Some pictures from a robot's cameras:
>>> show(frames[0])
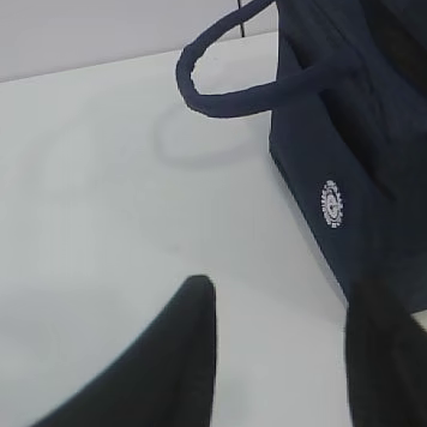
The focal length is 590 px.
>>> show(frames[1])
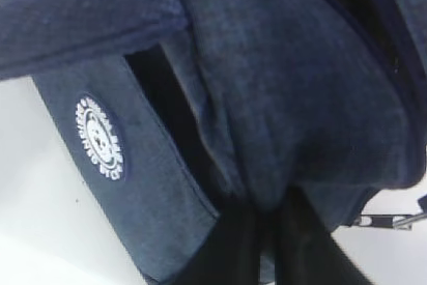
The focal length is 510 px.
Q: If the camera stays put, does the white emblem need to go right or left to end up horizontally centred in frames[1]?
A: right
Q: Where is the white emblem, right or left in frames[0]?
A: right
